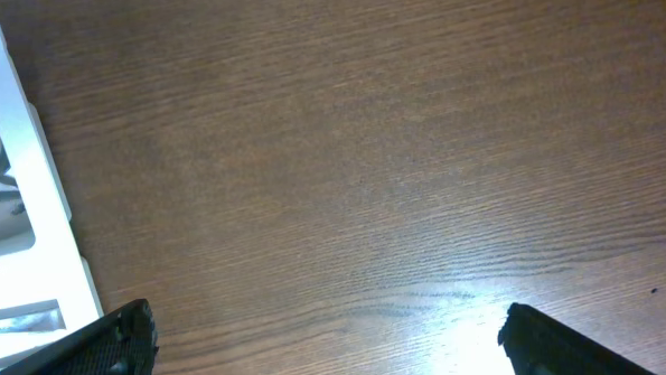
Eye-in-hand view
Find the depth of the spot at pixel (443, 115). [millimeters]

about 254 mm

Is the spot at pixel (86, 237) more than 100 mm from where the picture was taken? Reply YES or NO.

YES

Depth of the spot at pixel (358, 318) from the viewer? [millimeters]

about 263 mm

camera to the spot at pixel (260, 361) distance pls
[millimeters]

about 262 mm

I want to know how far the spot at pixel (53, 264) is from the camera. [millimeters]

about 210 mm

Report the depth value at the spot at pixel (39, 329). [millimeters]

about 235 mm

